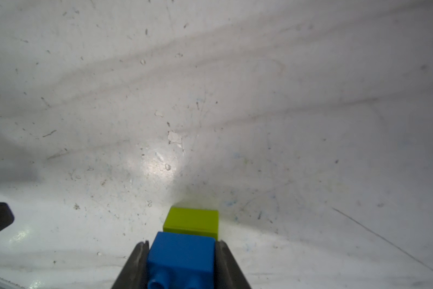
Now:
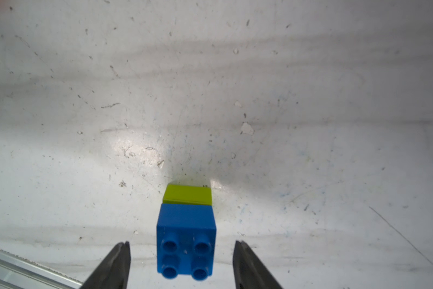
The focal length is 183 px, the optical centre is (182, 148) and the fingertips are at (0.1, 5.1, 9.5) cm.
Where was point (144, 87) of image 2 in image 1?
[72, 112]
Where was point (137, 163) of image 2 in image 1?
[84, 185]
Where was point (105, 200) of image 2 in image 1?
[66, 223]
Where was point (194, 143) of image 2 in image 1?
[128, 159]
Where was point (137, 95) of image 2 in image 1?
[68, 120]
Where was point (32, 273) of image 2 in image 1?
out of view
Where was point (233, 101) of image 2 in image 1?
[153, 112]
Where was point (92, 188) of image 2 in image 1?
[53, 213]
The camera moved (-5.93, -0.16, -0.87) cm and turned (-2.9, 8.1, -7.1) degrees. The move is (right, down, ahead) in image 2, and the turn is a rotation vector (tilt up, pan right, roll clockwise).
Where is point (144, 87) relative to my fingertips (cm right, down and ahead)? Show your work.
Match in image 1: (72, 112)
Lens distortion: small
Without the rotation = (72, 112) rotated by (2.9, -8.1, 7.1) degrees = (38, 81)
Parallax in x = 38 - 144 = -106 px
Pixels from centre = 38 - 182 = -144 px
Depth = (focal length * move right - pixels from centre * move ahead) / parallax = (183 * (-5.93) - (-144) * (-0.87)) / (-106) = (-1085.19 - 125.28) / (-106) = -1210.47 / (-106) = 11.4 cm
Right of the camera ~ -2.4 cm
Down from the camera ~ -3.5 cm
Offset = (right, down, depth) - fingertips = (-2.4, -3.5, 11.4) - (0.1, 5.1, 9.5) = (-2.5, -8.6, 1.9) cm
Would the fingertips close on that exact spot? no
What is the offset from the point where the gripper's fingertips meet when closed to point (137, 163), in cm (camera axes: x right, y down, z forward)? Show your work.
Match in image 1: (84, 185)
Lens distortion: small
Without the rotation = (84, 185) rotated by (2.9, -8.1, 7.1) degrees = (45, 163)
Parallax in x = 45 - 137 = -92 px
Pixels from centre = 45 - 182 = -137 px
Depth = (focal length * move right - pixels from centre * move ahead) / parallax = (183 * (-5.93) - (-137) * (-0.87)) / (-92) = (-1085.19 - 119.19) / (-92) = -1204.38 / (-92) = 13.1 cm
Right of the camera = (x - centre x) * depth / focal length = (137 - 182) * 13.1 / 183 = -3.2 cm
Down from the camera = (y - centre y) * depth / focal length = (163 - 148) * 13.1 / 183 = 1.1 cm
Offset = (right, down, depth) - fingertips = (-3.2, 1.1, 13.1) - (0.1, 5.1, 9.5) = (-3.3, -4.0, 3.6) cm
Would the fingertips close on that exact spot? no
